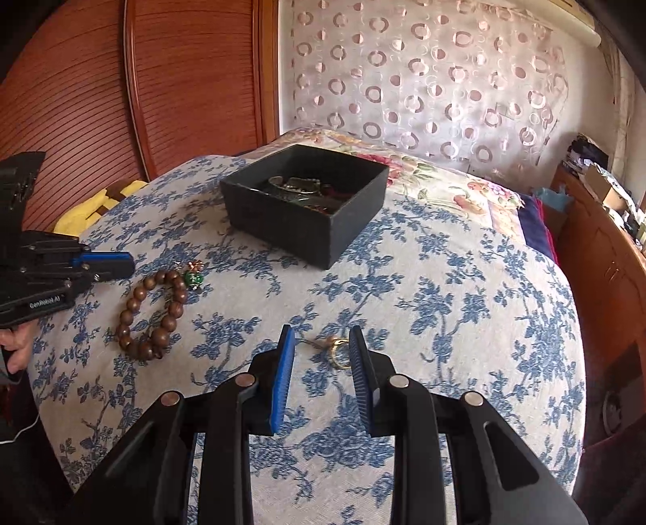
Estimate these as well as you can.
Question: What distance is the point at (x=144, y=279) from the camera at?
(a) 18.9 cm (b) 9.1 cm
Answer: (a)

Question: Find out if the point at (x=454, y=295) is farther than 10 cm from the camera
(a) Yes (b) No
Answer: (a)

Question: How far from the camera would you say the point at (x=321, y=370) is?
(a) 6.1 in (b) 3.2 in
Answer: (a)

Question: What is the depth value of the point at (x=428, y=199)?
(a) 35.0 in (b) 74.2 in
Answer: (a)

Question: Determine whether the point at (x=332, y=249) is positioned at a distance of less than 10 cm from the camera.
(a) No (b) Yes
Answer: (a)

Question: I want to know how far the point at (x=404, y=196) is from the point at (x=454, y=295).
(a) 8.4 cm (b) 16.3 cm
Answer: (b)

